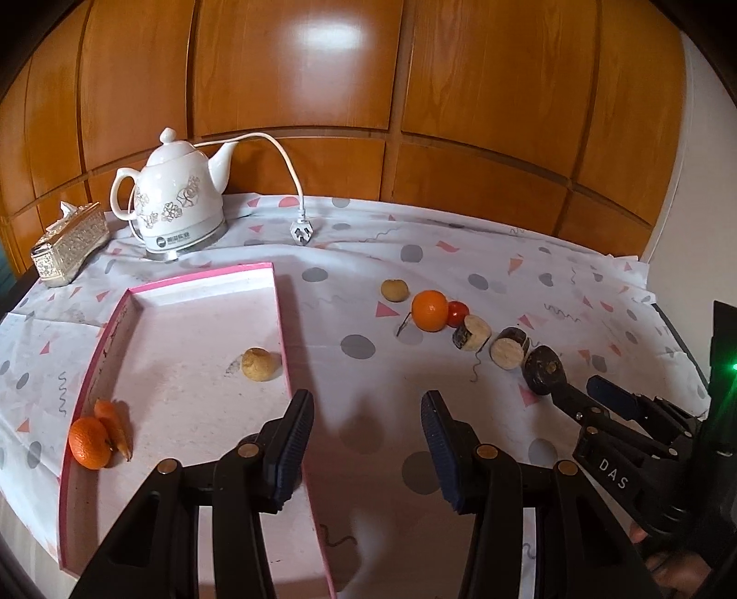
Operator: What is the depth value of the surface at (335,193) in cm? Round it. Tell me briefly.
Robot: The surface at (335,193) sits 48 cm from the camera.
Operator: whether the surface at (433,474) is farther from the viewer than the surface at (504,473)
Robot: yes
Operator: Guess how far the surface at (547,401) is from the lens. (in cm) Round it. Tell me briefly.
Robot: From where the picture was taken, the surface at (547,401) is about 22 cm away.
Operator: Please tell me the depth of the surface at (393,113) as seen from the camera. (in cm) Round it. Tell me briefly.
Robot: The surface at (393,113) sits 38 cm from the camera.
